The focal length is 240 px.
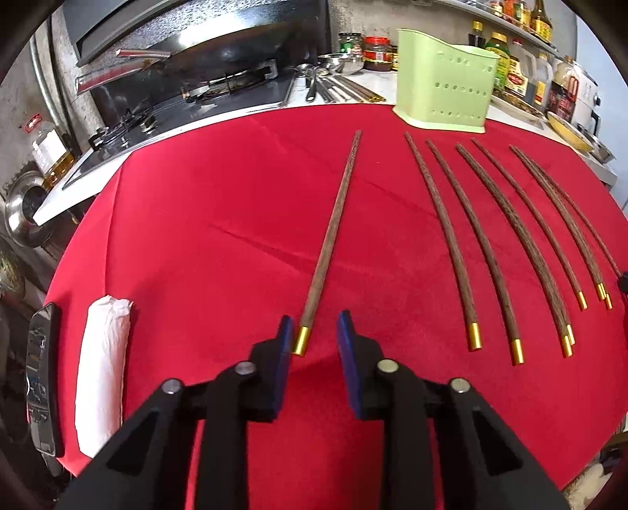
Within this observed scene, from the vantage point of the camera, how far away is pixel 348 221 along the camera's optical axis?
0.174m

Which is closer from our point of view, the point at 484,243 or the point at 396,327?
the point at 396,327

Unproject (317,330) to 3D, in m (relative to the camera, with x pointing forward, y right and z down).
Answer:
(0.130, 0.002, 0.037)

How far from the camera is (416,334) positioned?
122mm

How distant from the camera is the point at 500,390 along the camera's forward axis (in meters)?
0.093

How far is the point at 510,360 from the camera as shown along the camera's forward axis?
0.102m

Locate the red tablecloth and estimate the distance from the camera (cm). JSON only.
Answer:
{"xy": [196, 235], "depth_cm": 18.3}

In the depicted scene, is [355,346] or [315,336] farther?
[315,336]

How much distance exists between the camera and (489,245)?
0.145m

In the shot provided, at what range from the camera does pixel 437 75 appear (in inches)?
7.72

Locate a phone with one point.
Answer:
(41, 376)

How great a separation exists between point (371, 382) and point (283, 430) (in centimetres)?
6.3

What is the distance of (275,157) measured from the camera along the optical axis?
0.237 metres

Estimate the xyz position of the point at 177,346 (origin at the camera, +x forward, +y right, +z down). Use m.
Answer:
(0.130, -0.086, 0.052)

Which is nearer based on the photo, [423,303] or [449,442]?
[449,442]

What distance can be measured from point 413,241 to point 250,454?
16.7cm

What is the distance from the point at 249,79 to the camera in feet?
1.413

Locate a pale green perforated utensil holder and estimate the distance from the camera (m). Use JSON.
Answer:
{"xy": [443, 94], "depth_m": 0.218}

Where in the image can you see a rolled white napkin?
(102, 368)

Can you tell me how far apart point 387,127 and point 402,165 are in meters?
0.092

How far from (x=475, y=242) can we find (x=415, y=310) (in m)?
0.079
